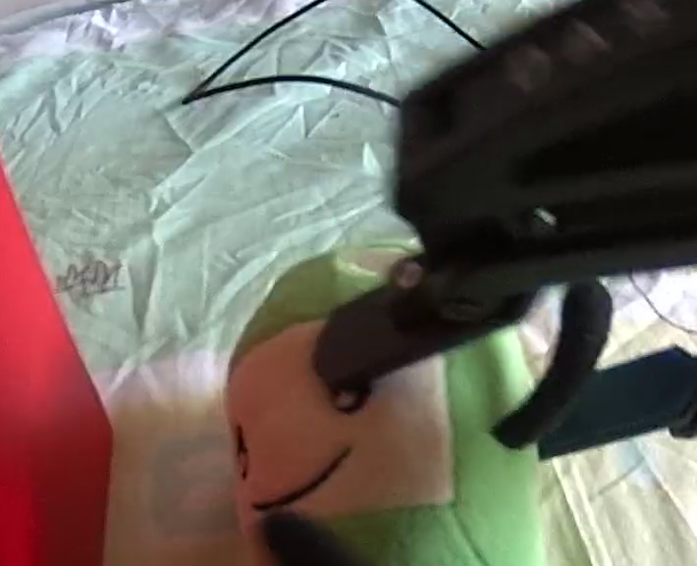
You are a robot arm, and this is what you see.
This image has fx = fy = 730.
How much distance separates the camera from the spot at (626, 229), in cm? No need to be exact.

9 centimetres

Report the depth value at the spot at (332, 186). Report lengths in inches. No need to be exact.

13 inches

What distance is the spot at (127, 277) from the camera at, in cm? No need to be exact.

29 centimetres

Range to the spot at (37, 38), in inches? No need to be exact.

19 inches

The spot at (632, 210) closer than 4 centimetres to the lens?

No

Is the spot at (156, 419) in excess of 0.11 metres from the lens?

Yes

